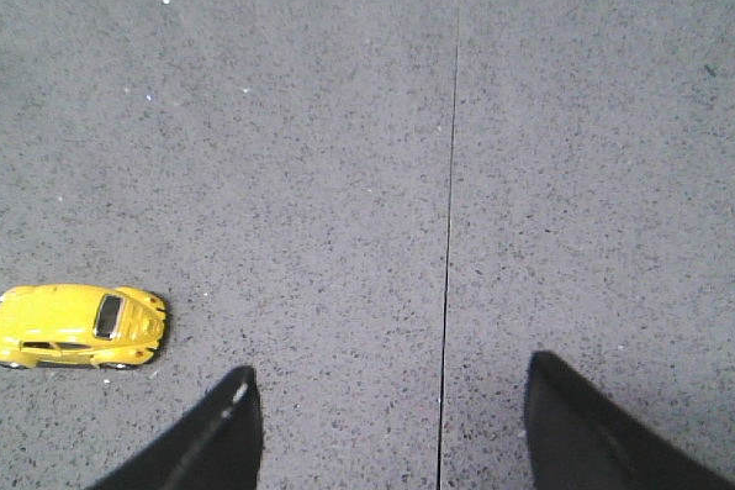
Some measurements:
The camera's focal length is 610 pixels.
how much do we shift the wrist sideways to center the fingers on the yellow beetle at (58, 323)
18.5 cm left
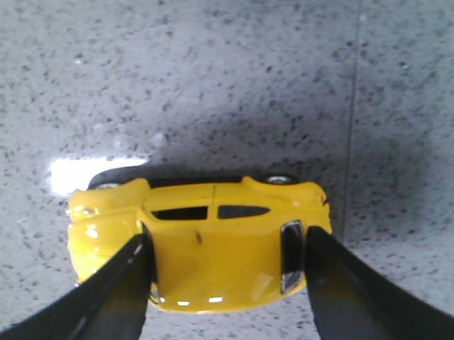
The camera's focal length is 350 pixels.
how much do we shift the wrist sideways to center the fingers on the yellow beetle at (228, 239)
0.2 cm left
